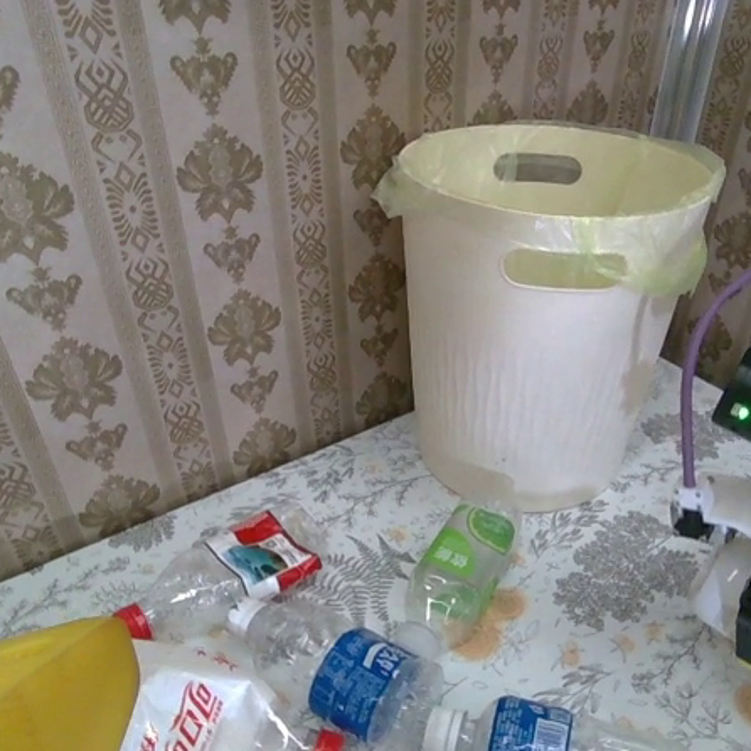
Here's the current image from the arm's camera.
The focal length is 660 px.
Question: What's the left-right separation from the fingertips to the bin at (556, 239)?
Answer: 2.8 in to the right.

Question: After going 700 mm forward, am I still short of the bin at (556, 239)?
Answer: Nope.

